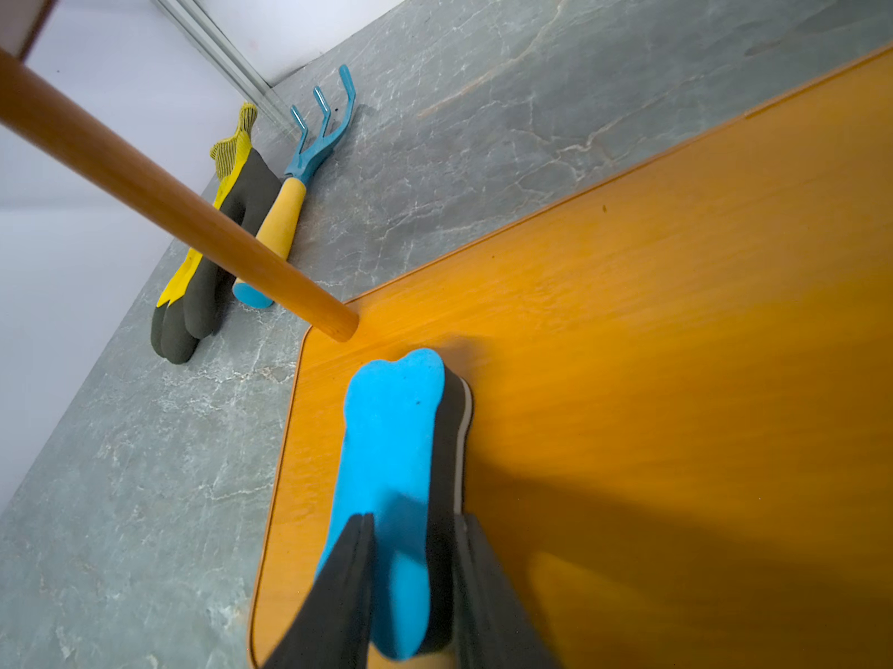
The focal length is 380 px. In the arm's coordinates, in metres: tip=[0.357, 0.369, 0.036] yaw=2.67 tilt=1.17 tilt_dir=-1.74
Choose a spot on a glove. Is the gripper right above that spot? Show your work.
Glove: at (188, 305)
Going straight down, the gripper lands at: (410, 539)
Error right in the picture ≈ -0.193 m
Error up in the picture ≈ 0.152 m
Picture right, in the arm's axes = (cos(yaw), sin(yaw)) = (cos(2.67), sin(2.67)) = (-0.891, 0.454)
Picture up, in the arm's axes = (-sin(yaw), cos(yaw)) = (-0.454, -0.891)
Move = error right × picture right + error up × picture up = -0.193 × (-0.891, 0.454) + 0.152 × (-0.454, -0.891) = (0.103, -0.223) m
Target = tip + move = (0.357, 0.369) + (0.103, -0.223) = (0.460, 0.146) m
Distance to move = √(0.103² + (-0.223)²) = 0.246 m
Lined up (within 0.02 m)? 0.246 ≥ 0.02, so no
